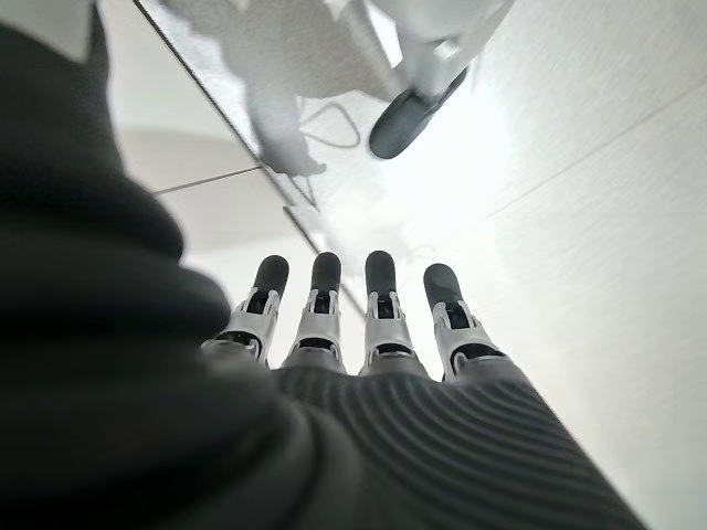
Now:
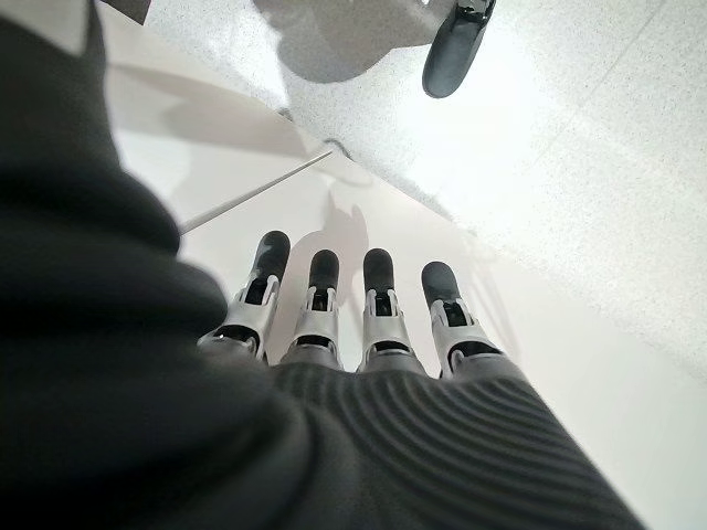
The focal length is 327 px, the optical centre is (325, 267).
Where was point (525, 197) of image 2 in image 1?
[418, 274]
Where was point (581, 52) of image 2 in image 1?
[503, 173]
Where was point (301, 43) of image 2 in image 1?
[270, 45]
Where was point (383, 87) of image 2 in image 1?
[332, 125]
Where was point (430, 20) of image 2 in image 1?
[391, 85]
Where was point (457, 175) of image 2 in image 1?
[370, 232]
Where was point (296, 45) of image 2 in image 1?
[265, 45]
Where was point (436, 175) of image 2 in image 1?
[352, 224]
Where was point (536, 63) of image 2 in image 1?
[465, 166]
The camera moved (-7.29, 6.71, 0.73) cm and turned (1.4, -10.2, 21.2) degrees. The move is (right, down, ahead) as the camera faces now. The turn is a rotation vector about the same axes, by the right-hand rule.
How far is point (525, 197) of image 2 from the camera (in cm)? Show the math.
Match in image 1: (418, 274)
Lens distortion: small
Without the rotation = (418, 274) rotated by (-1.4, 10.2, -21.2) degrees = (481, 235)
Parallax in x = 481 − 525 = -44 px
Pixels from centre = 481 − 325 = 156 px
Depth = (focal length × move right − pixels from centre × move ahead) / parallax = (327 × (-7.29) − 156 × 0.73) / (-44) = (-2383.83 − 113.88) / (-44) = -2497.71 / (-44) = 56.8 cm
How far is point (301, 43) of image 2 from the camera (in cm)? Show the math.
Match in image 1: (270, 45)
Lens distortion: small
Without the rotation = (270, 45) rotated by (-1.4, 10.2, -21.2) degrees = (257, 86)
Parallax in x = 257 − 301 = -44 px
Pixels from centre = 257 − 325 = -68 px
Depth = (focal length × move right − pixels from centre × move ahead) / parallax = (327 × (-7.29) − (-68) × 0.73) / (-44) = (-2383.83 − (-49.64)) / (-44) = -2334.19 / (-44) = 53.0 cm
